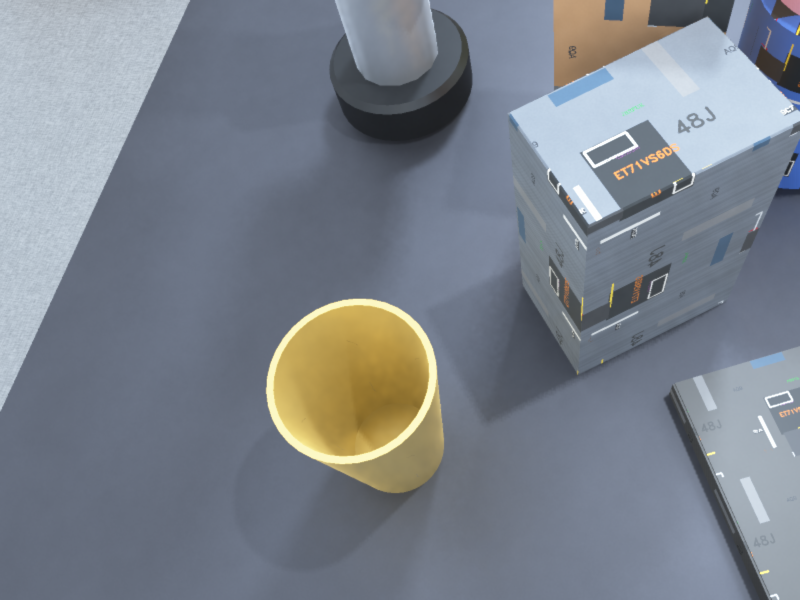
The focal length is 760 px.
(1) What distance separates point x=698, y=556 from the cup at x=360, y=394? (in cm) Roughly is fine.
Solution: 18 cm.
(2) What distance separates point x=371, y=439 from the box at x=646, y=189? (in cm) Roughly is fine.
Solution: 21 cm.
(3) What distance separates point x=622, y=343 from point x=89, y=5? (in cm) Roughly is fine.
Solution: 198 cm.
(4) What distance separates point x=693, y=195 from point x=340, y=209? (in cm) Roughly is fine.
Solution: 25 cm.
